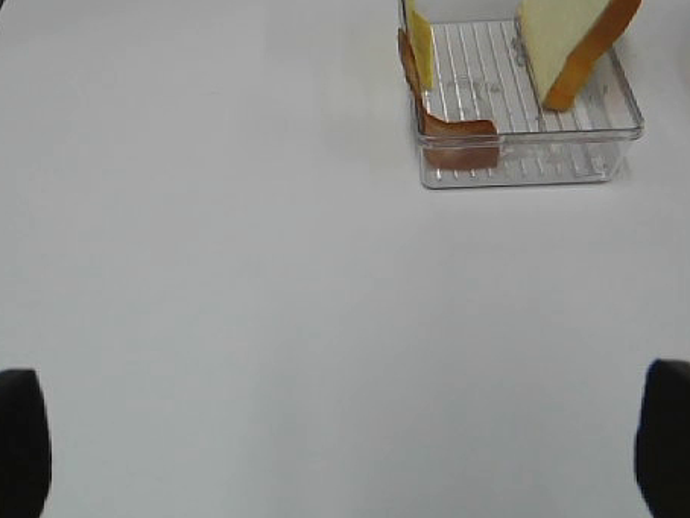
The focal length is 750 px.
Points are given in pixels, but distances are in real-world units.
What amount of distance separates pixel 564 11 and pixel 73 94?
0.35m

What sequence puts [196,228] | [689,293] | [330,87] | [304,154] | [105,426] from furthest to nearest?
[330,87], [304,154], [196,228], [689,293], [105,426]

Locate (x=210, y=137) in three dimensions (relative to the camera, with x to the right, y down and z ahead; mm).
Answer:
(-92, -83, 510)

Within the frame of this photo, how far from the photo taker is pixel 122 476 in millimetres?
369

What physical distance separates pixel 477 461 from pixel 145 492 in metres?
0.16

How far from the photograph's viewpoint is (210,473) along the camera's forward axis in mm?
368

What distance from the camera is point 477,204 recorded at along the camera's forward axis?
47.0 cm

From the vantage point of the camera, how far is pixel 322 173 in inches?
19.21

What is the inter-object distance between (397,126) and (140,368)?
0.24m

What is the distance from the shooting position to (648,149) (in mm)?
496

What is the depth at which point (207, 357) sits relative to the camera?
0.41 m

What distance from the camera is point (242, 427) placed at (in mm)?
382

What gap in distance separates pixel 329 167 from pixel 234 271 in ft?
0.33

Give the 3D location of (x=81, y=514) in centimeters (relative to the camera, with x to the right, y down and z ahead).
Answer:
(-12.3, 11.8, 35.8)

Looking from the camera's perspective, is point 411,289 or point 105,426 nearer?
point 105,426

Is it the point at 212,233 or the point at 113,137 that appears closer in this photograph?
the point at 212,233

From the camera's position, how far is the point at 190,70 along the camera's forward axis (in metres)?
0.55

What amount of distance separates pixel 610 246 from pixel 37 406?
39.0 cm

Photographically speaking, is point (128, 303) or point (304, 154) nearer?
point (128, 303)

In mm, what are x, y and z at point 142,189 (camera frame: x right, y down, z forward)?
(-131, -45, 482)

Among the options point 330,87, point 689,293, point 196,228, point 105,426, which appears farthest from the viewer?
point 330,87

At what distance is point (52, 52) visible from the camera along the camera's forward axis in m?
0.57

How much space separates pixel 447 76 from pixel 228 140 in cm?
16.8
